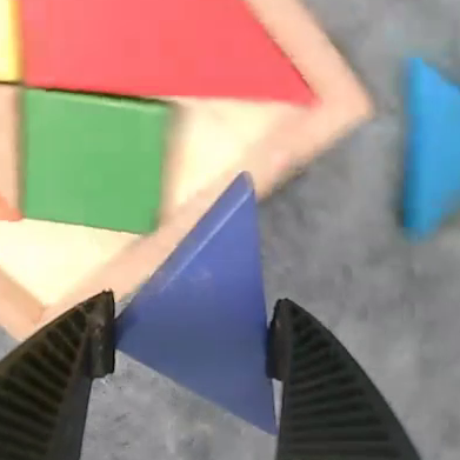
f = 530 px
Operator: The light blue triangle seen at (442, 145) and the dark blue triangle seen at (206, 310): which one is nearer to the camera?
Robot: dark blue triangle
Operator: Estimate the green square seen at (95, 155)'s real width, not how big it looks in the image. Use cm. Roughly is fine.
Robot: 4
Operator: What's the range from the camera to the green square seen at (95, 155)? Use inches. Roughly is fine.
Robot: 6
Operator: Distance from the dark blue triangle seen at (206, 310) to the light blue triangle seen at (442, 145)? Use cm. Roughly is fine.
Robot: 8
